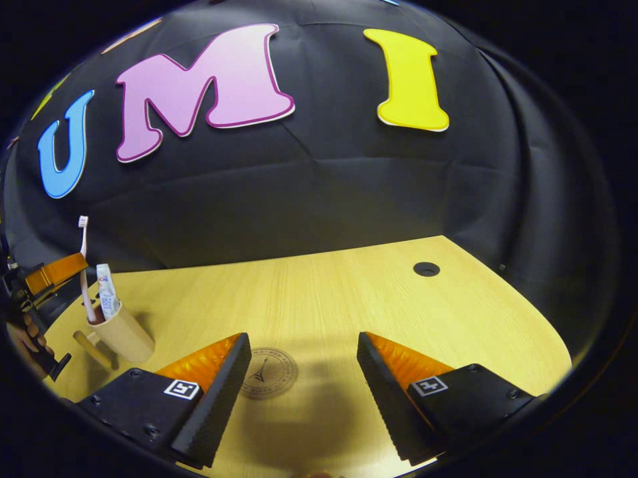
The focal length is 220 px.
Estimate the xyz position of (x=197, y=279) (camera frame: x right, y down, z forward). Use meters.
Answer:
(-0.289, 0.111, 0.443)

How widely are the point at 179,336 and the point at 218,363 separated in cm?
27.2

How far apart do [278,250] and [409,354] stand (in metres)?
0.425

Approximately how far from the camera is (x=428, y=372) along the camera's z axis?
0.260 ft

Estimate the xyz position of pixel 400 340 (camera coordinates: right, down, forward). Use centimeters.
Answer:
(11.4, 15.5, 24.5)

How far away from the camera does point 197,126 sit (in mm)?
282

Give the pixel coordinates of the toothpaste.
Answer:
[105,297]

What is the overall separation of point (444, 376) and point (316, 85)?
0.437 metres

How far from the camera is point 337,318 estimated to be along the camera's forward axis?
1.005ft

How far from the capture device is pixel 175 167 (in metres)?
0.318

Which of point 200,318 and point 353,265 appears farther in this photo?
point 353,265

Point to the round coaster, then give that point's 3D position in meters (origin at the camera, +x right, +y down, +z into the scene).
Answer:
(268, 373), at (-0.059, 0.192, 0.214)

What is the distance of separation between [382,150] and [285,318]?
0.389 meters

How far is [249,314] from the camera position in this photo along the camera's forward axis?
32.9 cm

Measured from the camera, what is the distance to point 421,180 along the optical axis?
42.4 cm

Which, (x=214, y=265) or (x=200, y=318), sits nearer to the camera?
(x=200, y=318)

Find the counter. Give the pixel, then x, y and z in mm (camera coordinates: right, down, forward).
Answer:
[339, 299], at (36, 117, 352)

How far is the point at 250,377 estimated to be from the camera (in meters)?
0.206

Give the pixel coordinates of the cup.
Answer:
(121, 334)

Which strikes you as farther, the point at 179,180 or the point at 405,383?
the point at 179,180

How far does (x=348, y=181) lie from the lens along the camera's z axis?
406mm
